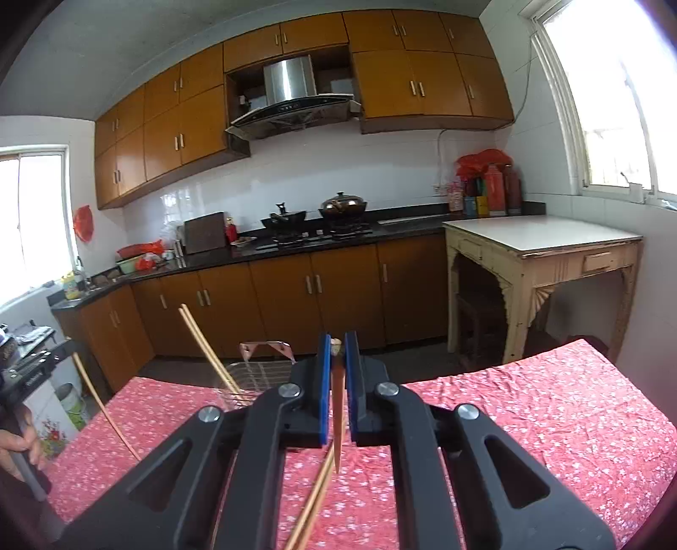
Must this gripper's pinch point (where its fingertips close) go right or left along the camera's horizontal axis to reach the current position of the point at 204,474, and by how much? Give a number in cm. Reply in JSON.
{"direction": "left", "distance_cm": 3.5}

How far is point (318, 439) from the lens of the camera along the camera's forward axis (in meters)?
0.065

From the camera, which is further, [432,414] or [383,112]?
[383,112]

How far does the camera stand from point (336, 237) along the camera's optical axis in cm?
151.0

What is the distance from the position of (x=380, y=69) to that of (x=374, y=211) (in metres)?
1.054

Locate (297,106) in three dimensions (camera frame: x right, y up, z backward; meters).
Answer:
(-0.241, 1.022, -1.315)

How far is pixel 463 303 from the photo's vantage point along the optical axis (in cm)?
114.8

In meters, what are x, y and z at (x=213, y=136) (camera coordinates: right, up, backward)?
(-0.848, 0.953, -1.437)

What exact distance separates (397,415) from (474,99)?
1945mm

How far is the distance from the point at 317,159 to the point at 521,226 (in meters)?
1.464

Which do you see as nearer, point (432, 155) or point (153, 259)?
point (432, 155)

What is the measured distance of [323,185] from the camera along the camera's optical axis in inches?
73.28

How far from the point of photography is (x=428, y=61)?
1214 mm

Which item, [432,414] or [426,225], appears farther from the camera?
[426,225]

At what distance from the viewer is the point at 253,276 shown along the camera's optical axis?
1488 millimetres

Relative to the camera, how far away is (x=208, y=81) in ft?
4.289

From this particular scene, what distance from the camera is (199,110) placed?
1.379 meters

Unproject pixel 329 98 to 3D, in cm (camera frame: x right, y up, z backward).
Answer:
(-4.7, 105.5, -128.9)

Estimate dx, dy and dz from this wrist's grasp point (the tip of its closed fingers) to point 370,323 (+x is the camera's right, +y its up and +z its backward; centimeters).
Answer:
(19.3, -25.1, -141.5)

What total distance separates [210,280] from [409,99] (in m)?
1.708

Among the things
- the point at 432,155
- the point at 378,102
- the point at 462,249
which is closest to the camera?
the point at 462,249

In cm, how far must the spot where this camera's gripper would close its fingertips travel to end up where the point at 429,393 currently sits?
38.4

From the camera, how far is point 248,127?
1.427 m

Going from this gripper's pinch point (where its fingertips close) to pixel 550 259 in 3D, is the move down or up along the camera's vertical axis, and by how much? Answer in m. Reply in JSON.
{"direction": "up", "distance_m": 0.086}

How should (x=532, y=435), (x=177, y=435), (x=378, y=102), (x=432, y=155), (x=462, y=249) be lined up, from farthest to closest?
1. (x=432, y=155)
2. (x=378, y=102)
3. (x=462, y=249)
4. (x=532, y=435)
5. (x=177, y=435)

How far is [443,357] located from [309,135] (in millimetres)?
1802

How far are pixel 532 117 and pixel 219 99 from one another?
210.1cm
